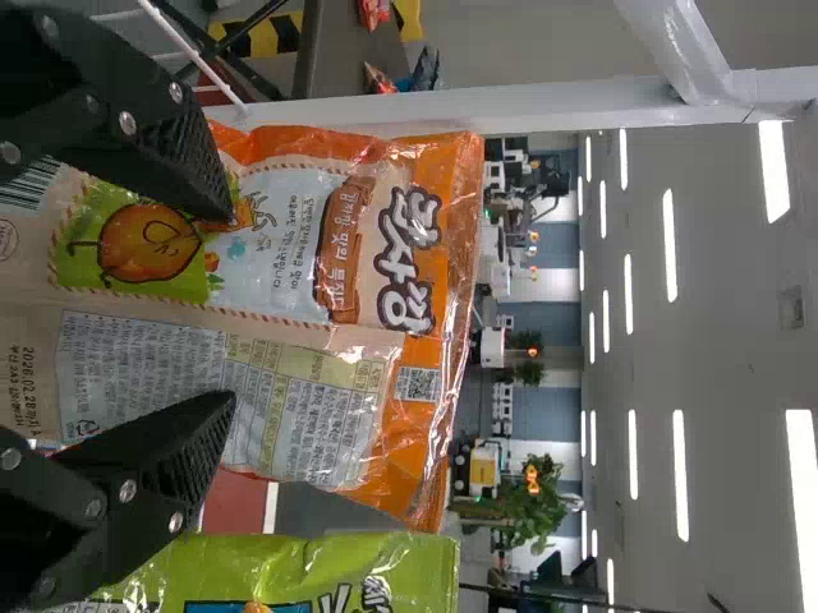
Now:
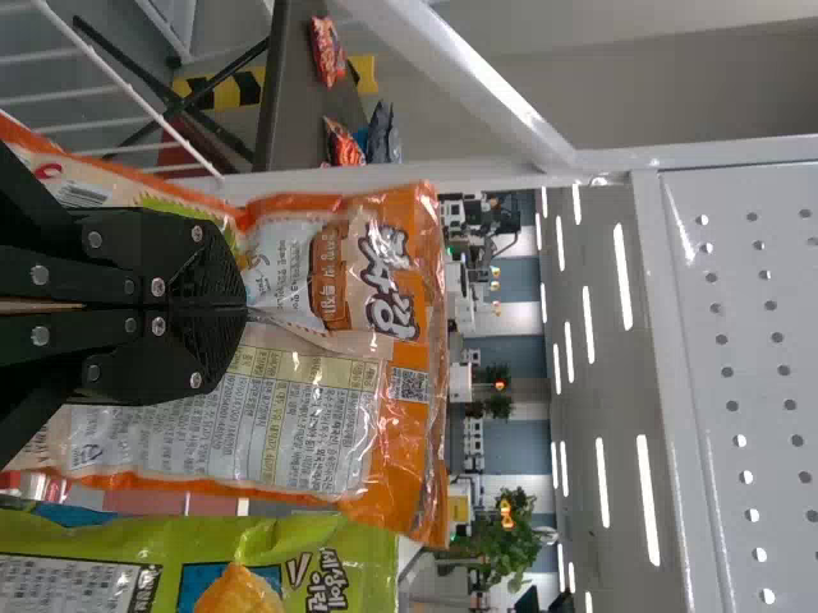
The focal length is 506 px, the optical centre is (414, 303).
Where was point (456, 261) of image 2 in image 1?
[494, 224]
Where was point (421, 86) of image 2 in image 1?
[469, 32]
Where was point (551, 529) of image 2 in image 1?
[577, 496]
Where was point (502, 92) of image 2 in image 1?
out of view
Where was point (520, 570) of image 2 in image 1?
[544, 534]
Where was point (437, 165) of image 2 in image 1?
[530, 91]
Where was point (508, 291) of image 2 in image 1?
[546, 257]
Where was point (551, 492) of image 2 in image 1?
[578, 460]
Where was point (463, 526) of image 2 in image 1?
[488, 489]
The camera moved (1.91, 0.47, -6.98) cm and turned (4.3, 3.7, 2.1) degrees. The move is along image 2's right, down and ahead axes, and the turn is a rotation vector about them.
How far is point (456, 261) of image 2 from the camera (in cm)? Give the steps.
Same point in image 1: (494, 224)
Lens distortion: small
Without the rotation = (494, 224) rotated by (-4.3, -3.7, -2.1) degrees = (458, 261)
Disparity in x = 458 - 456 = 2 px, too small to triangulate
Depth by eye ≈ 759.2 cm
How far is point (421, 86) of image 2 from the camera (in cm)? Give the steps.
Same point in image 1: (469, 32)
Lens distortion: small
Without the rotation = (469, 32) rotated by (-4.3, -3.7, -2.1) degrees = (426, 79)
Disparity in y = 79 - 86 = -7 px, too small to triangulate
Depth by eye ≈ 185.1 cm
